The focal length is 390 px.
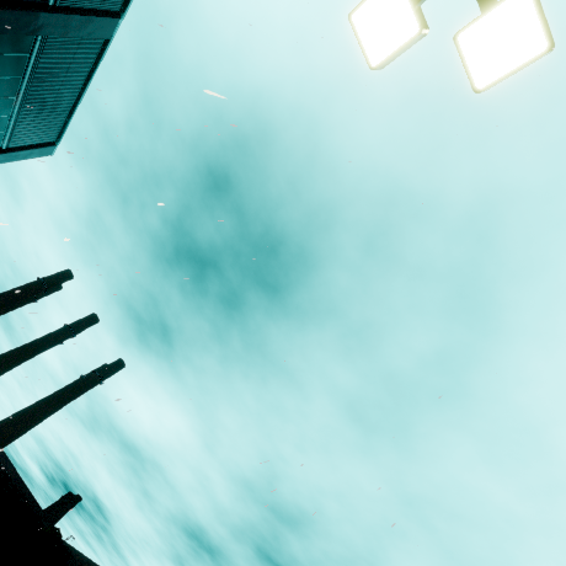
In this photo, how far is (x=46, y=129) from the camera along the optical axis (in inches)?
701

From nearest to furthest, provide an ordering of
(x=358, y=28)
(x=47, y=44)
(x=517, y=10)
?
(x=517, y=10) → (x=358, y=28) → (x=47, y=44)

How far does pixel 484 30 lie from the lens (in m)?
4.54

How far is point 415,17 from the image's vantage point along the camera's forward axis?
4.81 metres

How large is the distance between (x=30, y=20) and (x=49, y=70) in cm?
292

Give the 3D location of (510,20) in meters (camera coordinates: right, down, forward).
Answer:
(2.14, -2.49, 4.41)

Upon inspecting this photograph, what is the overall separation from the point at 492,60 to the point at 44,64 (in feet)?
50.4

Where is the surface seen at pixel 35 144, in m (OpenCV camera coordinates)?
(-11.96, -6.43, 18.34)

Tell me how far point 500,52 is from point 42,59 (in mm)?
15162

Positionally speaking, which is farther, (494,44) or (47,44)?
(47,44)

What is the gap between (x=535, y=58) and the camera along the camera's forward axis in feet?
14.4

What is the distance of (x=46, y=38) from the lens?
13.1m

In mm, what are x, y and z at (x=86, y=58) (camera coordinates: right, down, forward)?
(-7563, -8313, 15113)

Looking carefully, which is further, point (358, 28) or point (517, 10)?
point (358, 28)

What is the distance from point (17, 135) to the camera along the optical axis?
1700 cm

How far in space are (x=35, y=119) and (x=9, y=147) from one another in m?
2.09

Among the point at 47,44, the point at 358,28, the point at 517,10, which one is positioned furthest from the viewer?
the point at 47,44

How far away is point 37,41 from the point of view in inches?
511

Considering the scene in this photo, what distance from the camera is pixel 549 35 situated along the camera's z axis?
428 cm

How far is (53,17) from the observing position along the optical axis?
40.2 ft

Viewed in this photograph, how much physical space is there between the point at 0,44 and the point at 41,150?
7065mm

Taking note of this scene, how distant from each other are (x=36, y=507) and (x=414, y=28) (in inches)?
2547
